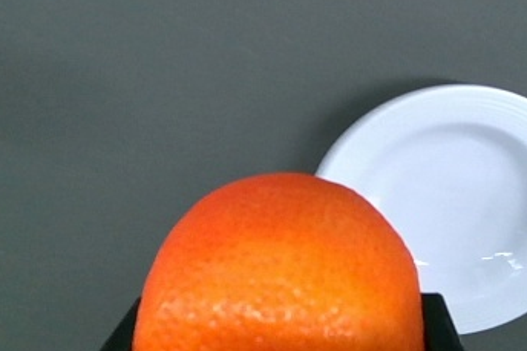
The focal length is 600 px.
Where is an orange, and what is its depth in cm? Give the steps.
Position in the image: (279, 330)
Opposite edges: (135, 328), (422, 328)
Size in pixels = 422 − 135 = 287 px
Real size ≈ 6.1 cm
Depth = focal length × real size / size in pixels = 600 × 6.1 / 287 = 12.8 cm
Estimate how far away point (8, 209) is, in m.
0.479
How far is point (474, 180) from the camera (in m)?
0.472
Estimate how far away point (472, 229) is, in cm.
48.9
